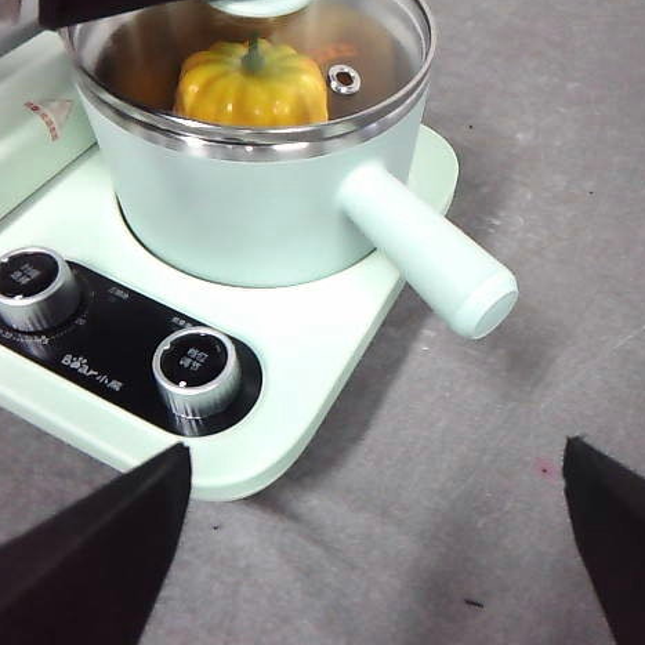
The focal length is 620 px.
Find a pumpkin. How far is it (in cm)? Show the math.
Position in the image: (253, 86)
Edges: (178, 82), (325, 82)
Size in the image = 325 - 178 = 147 px
Actual size ≈ 7.3 cm
Distance = focal length · actual size / size in the image = 620 · 7.3 / 147 = 30.8 cm
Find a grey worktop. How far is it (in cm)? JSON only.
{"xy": [640, 258], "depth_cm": 41.1}
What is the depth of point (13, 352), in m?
0.266
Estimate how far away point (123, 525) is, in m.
0.095
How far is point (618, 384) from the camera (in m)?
0.352
